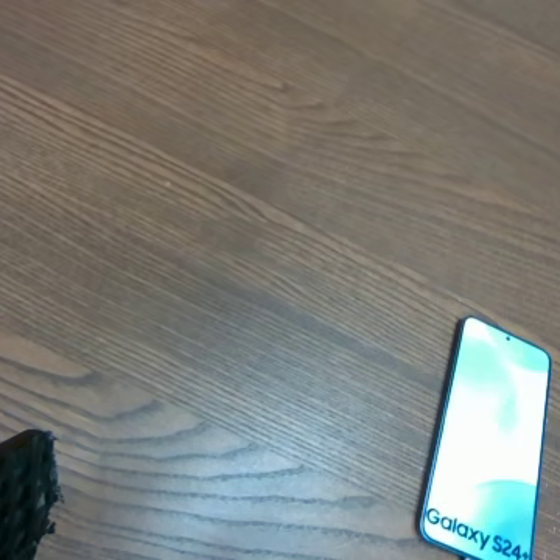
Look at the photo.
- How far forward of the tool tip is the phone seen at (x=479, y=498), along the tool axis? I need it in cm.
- about 15.1 cm
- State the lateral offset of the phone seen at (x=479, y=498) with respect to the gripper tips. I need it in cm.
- right: 11.2 cm
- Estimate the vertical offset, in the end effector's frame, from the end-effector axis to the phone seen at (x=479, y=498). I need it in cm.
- down: 18.7 cm
